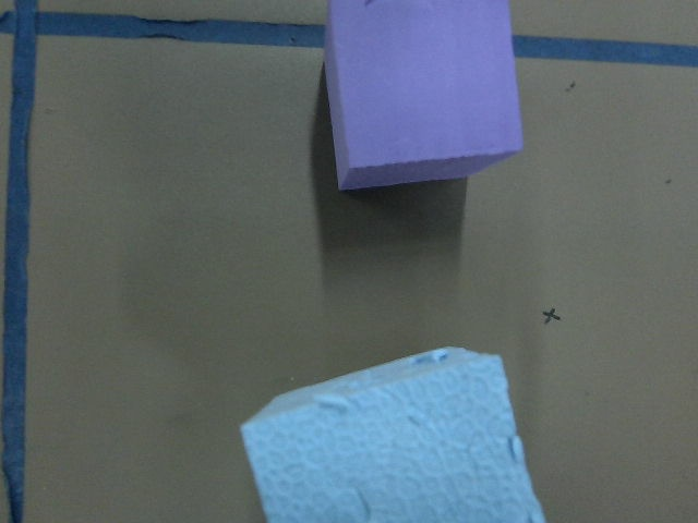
Operator: Give me the depth of the surface at column 168, row 495.
1) 11.7 cm
2) 21.9 cm
Robot: 2
Operator: Tell me the distance from the viewpoint to the surface at column 297, row 165.
1) 22.2 cm
2) 14.5 cm
Robot: 1
Operator: what depth is the surface at column 650, row 110 at
1) 23.6 cm
2) 11.7 cm
Robot: 1
Operator: I want to know how far the surface at column 228, row 458 is from the camera.
1) 12.7 cm
2) 22.1 cm
3) 7.3 cm
4) 4.2 cm
Robot: 2
